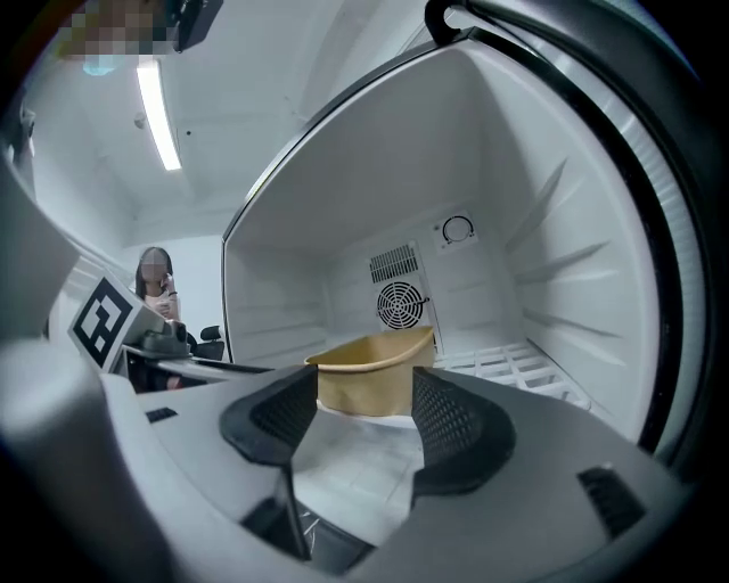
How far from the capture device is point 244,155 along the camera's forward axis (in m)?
1.799

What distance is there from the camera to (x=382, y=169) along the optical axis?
0.528 ft

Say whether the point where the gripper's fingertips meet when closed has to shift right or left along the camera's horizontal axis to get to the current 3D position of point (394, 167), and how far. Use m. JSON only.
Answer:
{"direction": "right", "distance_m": 0.037}

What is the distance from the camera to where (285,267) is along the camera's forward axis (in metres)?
0.309

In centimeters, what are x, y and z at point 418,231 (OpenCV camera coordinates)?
(8.7, -9.1, 27.4)

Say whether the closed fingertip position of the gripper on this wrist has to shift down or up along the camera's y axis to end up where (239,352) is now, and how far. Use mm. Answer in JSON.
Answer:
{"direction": "down", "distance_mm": 47}

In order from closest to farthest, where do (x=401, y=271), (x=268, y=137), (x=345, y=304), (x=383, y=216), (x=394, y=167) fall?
(x=394, y=167), (x=383, y=216), (x=401, y=271), (x=345, y=304), (x=268, y=137)

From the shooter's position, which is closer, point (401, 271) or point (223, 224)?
point (401, 271)

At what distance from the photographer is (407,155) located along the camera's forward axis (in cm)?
14.5

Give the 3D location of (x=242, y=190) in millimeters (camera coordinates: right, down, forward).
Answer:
(-2163, -1650, 2366)

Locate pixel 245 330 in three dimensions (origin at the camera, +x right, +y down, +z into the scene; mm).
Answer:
(-187, 70, 228)

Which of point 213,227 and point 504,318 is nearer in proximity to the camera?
point 504,318

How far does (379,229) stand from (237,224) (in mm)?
225

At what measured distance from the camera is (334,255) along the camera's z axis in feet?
1.208

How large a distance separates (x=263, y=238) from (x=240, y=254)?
53 millimetres

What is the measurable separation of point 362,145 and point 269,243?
0.685ft

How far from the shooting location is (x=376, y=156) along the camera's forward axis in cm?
14.4

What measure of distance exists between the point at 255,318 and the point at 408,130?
31.5 cm

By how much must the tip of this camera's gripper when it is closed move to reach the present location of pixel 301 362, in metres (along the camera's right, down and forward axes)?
(-0.114, 0.091, 0.185)

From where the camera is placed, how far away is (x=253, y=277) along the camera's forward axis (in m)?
0.257

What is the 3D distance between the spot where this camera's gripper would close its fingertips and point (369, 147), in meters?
0.182

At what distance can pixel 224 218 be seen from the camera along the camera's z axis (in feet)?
6.947

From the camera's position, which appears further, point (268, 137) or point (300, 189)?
point (268, 137)

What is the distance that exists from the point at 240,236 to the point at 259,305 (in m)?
0.114

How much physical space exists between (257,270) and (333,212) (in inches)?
6.51

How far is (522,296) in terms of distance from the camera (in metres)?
0.164

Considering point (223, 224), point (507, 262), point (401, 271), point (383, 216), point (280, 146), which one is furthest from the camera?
point (223, 224)
